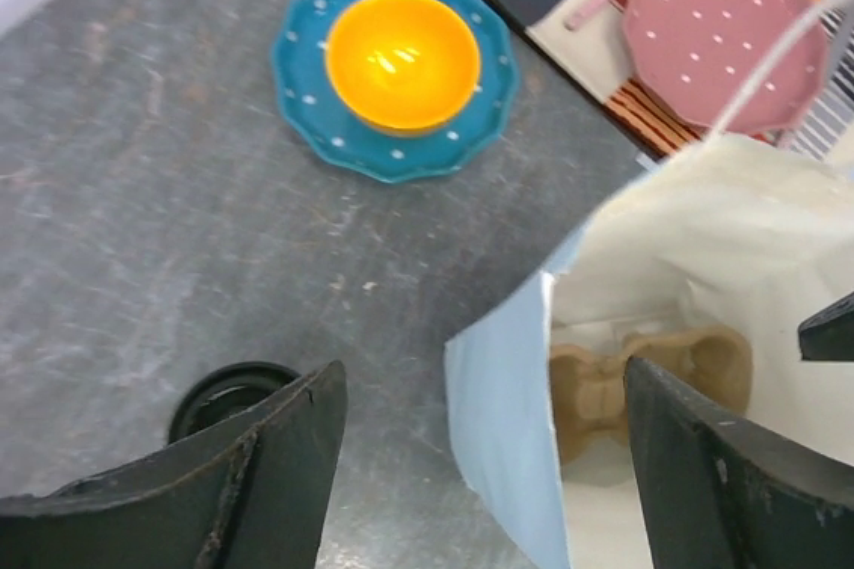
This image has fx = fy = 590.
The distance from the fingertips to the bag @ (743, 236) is 0.24 m.
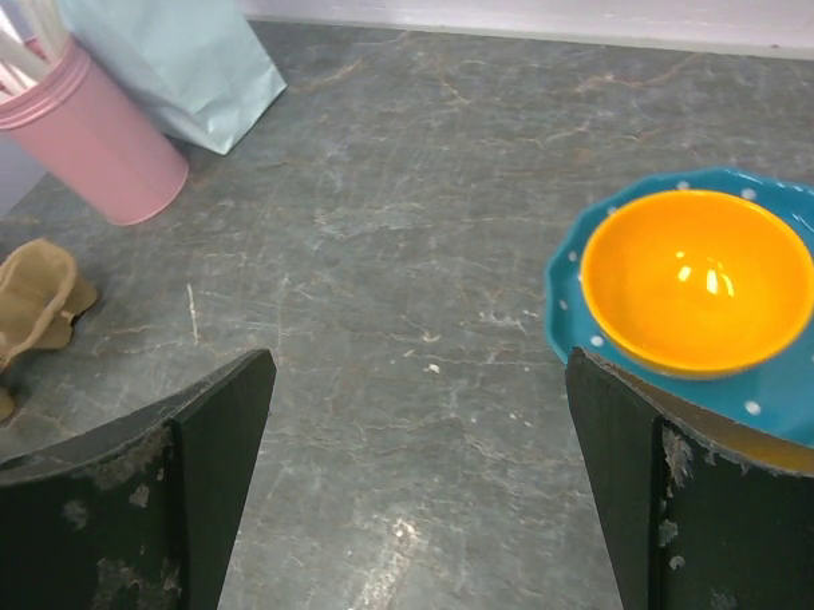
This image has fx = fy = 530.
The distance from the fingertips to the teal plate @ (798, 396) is 0.25 m.
